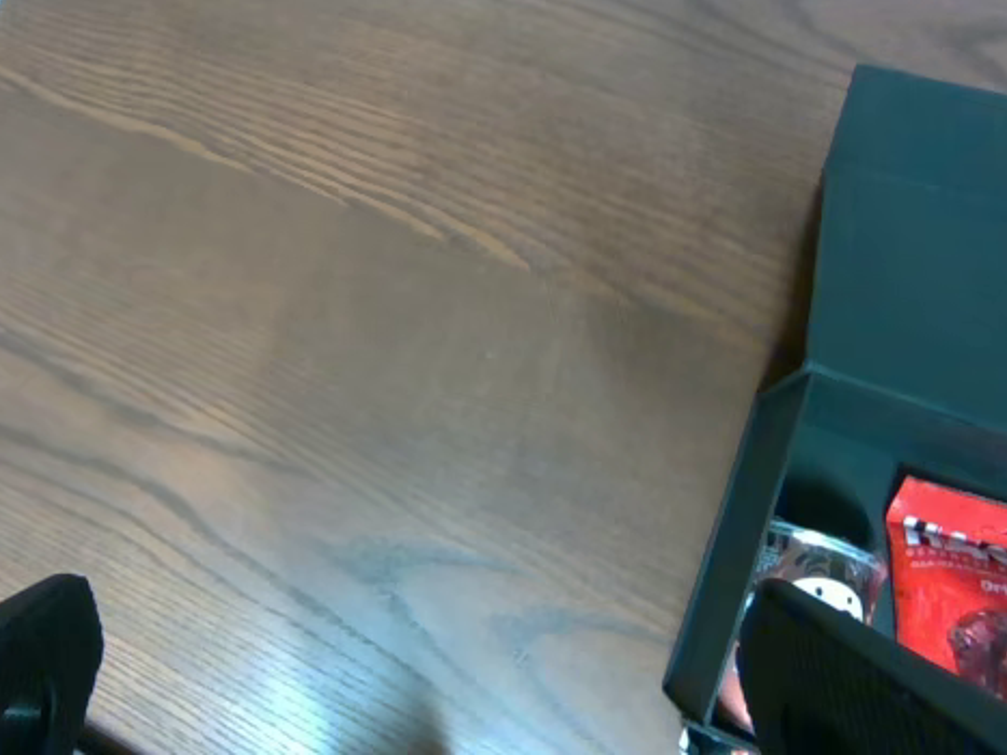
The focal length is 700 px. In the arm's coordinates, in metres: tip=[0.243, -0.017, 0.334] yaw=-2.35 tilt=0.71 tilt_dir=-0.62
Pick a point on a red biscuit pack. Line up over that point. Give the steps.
Red biscuit pack: at (995, 570)
Going straight down, the gripper lands at: (485, 559)
Error right in the picture ≈ 0.262 m
Error up in the picture ≈ -0.002 m
Picture right, in the arm's axes = (cos(yaw), sin(yaw)) = (cos(-2.35), sin(-2.35)) = (-0.703, -0.711)
Picture up, in the arm's axes = (-sin(yaw), cos(yaw)) = (0.711, -0.703)
Move = error right · picture right + error up · picture up = 0.262 · (-0.703, -0.711) + (-0.002) · (0.711, -0.703) = (-0.186, -0.185) m
Goal = tip + move = (0.243, -0.017) + (-0.186, -0.185) = (0.057, -0.202) m
Distance to move = √((-0.186)² + (-0.185)²) = 0.262 m
Lined up already (within 0.02 m)? 0.262 ≥ 0.02, so no
